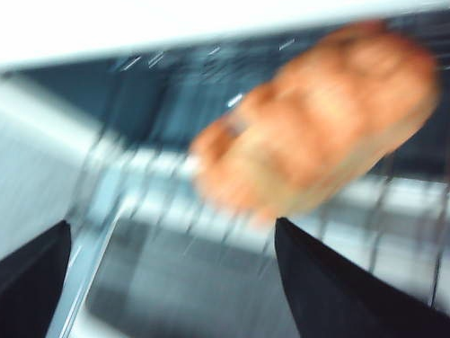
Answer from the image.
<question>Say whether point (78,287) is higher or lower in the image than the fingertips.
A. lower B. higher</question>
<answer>A</answer>
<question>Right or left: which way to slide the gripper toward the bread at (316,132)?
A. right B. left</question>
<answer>A</answer>
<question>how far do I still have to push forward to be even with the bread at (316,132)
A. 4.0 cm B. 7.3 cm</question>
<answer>A</answer>
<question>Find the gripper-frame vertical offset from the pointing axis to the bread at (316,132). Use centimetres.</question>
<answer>Up 1.7 cm</answer>
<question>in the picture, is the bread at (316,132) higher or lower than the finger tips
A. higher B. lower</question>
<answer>A</answer>
